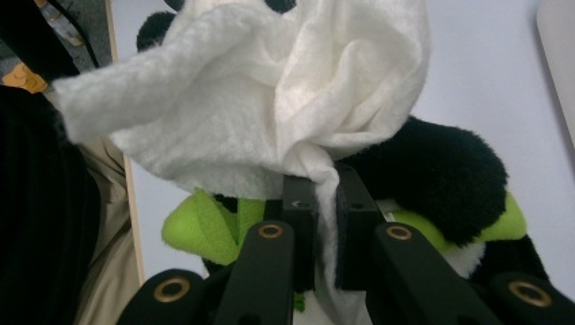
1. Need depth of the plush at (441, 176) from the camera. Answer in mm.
90mm
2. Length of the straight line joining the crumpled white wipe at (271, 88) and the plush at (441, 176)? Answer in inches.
2.4in
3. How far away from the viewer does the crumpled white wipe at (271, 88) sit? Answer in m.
0.097m
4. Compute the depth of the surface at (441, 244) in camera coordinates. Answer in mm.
88mm
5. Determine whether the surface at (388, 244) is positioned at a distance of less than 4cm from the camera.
no
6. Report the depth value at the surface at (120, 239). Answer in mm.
340mm
